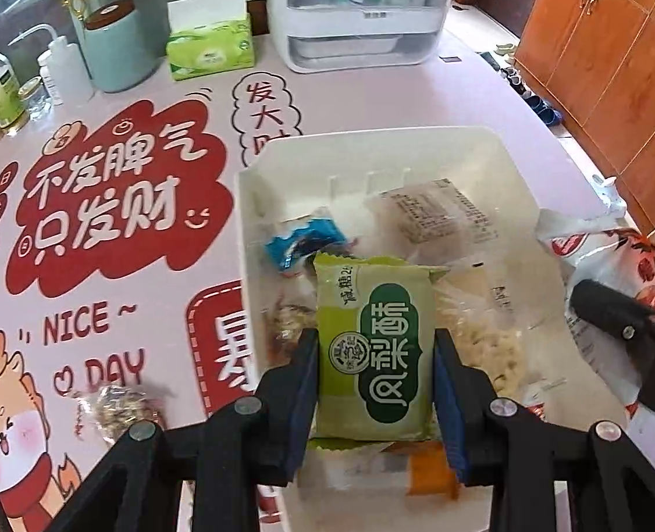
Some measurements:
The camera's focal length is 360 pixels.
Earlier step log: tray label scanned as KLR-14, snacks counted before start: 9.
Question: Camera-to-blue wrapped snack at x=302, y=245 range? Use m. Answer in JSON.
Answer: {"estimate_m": 0.304}

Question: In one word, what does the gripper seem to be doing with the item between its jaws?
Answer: Grasping

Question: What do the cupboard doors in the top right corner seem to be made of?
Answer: Reddish-brown wood

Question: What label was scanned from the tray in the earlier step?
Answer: KLR-14

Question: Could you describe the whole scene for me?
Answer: A black two-jaw gripper is positioned around a green snack packet above a white tray holding several other wrapped snacks. The tray sits on a pink table covering with red Chinese lettering and a cartoon animal. Tissues, bottles and a white drawer unit stand at the back, with wooden cupboards and shoes on the floor beyond.

